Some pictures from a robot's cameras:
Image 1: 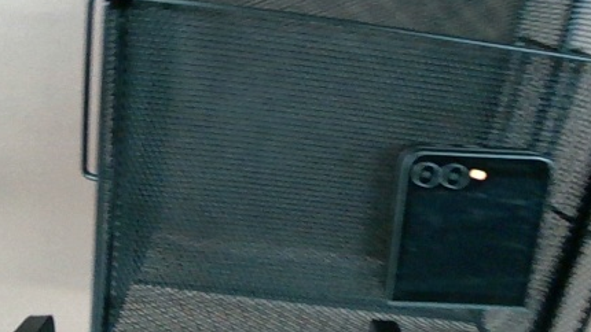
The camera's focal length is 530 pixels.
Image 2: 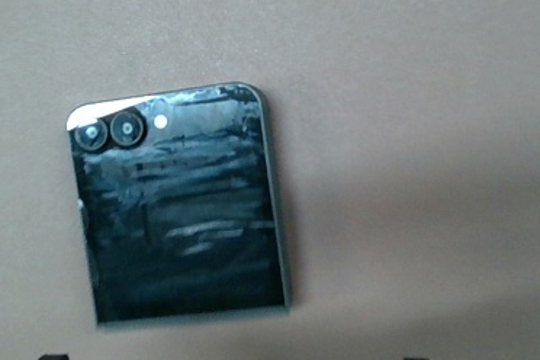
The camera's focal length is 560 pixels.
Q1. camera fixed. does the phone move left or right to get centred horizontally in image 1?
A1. left

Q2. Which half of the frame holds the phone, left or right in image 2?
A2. left

